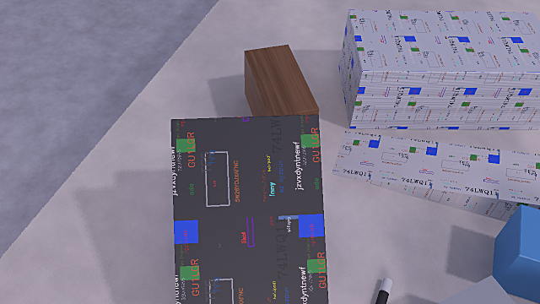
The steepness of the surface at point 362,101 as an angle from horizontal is 90°.
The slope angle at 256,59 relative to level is 0°.
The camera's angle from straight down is 41°.
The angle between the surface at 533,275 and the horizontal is 90°.
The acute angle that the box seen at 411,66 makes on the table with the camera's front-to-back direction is 87°.
